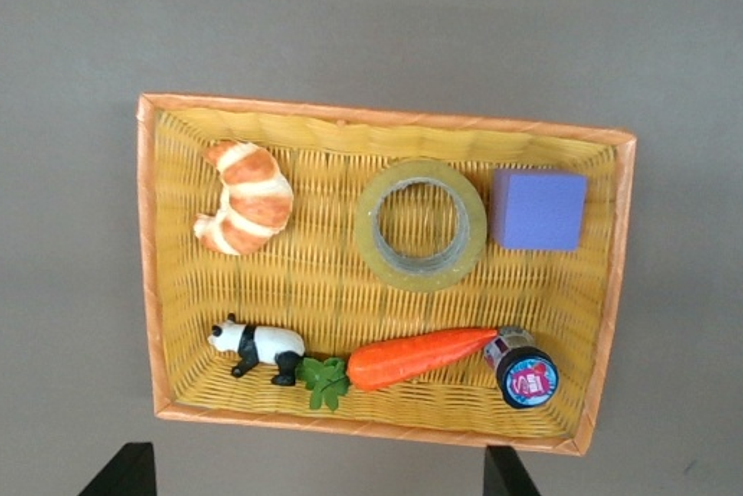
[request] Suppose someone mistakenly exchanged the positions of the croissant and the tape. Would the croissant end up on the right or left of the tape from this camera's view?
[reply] right
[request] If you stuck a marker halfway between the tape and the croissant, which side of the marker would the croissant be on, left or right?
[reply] left
